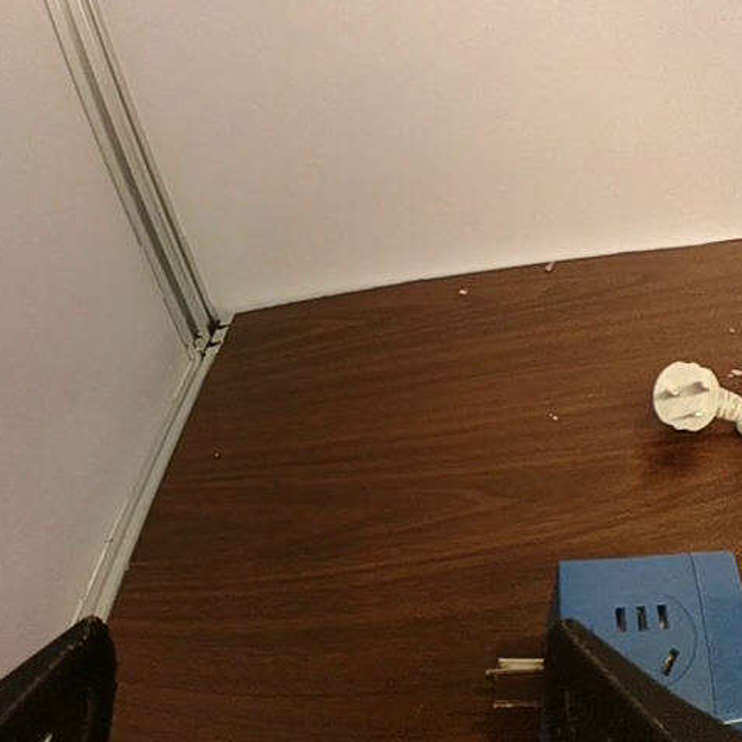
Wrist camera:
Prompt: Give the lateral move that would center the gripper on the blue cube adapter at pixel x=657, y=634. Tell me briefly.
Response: Maybe 0.089 meters right.

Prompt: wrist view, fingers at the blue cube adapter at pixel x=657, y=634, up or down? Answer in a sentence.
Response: The gripper should go down.

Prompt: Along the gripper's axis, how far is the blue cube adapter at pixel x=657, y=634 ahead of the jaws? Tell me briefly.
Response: The blue cube adapter at pixel x=657, y=634: 0.011 meters.

